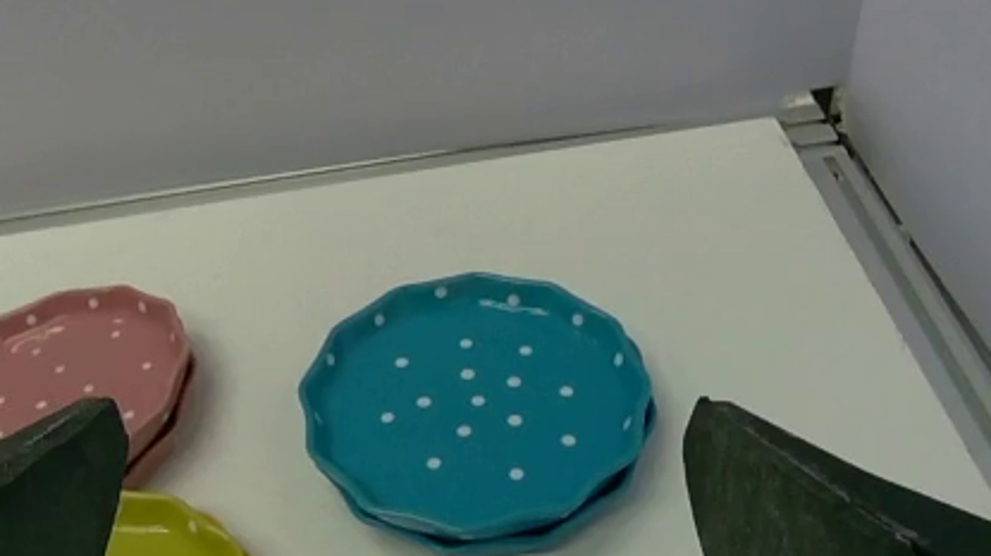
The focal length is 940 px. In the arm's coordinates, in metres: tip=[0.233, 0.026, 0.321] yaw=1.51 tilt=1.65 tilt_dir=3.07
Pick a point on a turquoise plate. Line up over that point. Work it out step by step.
Turquoise plate: at (471, 404)
Going straight down, the gripper lands: below the image
Error right in the image: about -0.012 m
Error up in the image: about 0.247 m
Image right, in the arm's axes = (cos(yaw), sin(yaw)) = (cos(1.51), sin(1.51)) = (0.061, 0.998)
Image up, in the arm's axes = (-sin(yaw), cos(yaw)) = (-0.998, 0.061)
Move = error right * image right + error up * image up = -0.012 * (0.061, 0.998) + 0.247 * (-0.998, 0.061) = (-0.247, 0.003) m
Goal = tip + move = (0.233, 0.026) + (-0.247, 0.003) = (-0.014, 0.029) m
Distance to move = sqrt((-0.247)^2 + 0.003^2) = 0.247 m
Lined up already (within 0.02 m)? 0.247 >= 0.02, so no
